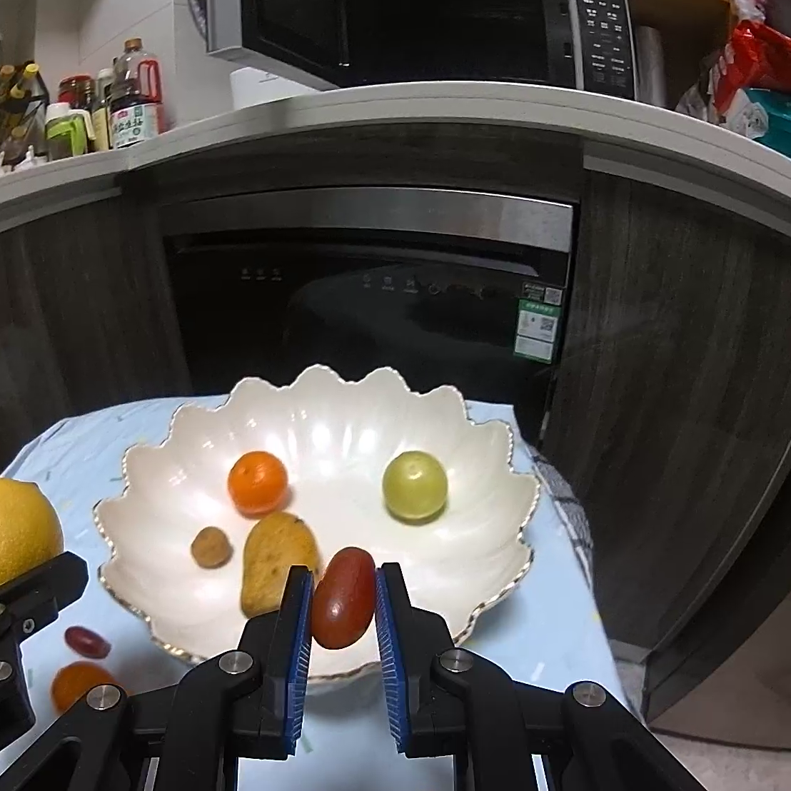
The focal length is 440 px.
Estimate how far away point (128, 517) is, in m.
0.274
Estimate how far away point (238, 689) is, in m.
0.070
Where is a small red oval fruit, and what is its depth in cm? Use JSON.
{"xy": [345, 599], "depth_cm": 11.2}
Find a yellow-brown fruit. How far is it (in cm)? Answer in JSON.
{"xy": [276, 560], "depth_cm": 25.3}
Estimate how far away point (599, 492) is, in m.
0.487
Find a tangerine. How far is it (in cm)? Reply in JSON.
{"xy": [258, 482], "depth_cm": 31.4}
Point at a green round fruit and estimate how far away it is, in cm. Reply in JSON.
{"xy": [413, 486], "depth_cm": 29.7}
